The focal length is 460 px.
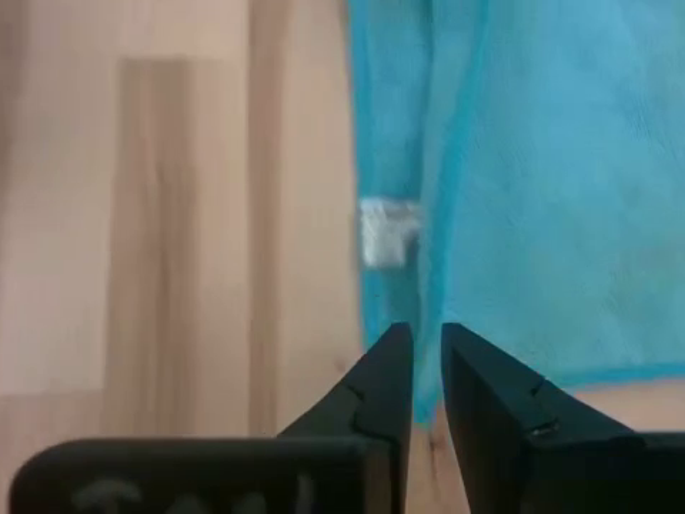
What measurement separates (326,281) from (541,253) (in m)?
0.074

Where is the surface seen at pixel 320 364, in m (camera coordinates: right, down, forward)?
(-0.007, 0.034, 0.145)

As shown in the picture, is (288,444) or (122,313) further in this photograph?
(122,313)

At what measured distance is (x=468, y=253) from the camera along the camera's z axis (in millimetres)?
152

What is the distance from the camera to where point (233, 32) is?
0.166 m

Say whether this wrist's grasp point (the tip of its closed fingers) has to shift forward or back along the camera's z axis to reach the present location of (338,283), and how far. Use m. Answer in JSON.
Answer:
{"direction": "forward", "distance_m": 0.042}

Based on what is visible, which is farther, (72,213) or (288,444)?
(72,213)

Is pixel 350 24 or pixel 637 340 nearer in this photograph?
pixel 637 340

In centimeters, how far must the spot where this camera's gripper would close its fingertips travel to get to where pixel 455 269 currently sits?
4.9

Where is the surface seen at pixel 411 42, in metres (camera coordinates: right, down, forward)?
(0.025, -0.078, 0.166)

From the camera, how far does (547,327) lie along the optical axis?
14.8 cm

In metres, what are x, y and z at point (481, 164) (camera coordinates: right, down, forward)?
(0.049, -0.032, 0.158)

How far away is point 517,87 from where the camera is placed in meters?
0.164

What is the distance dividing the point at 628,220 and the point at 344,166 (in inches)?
4.01

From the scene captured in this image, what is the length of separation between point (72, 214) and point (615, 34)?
0.204 meters

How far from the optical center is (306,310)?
148mm

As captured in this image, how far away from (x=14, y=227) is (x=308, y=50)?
112mm

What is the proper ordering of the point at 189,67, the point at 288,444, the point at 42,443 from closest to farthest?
the point at 288,444, the point at 42,443, the point at 189,67

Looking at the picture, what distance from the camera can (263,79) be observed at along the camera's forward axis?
163mm

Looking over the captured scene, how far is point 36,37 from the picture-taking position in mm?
165

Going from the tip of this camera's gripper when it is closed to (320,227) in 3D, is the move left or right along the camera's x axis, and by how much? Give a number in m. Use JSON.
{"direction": "left", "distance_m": 0.026}

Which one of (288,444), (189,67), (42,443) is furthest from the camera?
(189,67)

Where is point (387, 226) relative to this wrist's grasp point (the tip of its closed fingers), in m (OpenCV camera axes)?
(-0.004, -0.029, 0.046)

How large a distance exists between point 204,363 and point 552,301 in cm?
11.4

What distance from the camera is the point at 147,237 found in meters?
0.153

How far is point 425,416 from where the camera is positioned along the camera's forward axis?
0.142 m

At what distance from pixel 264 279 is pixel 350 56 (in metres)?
0.085
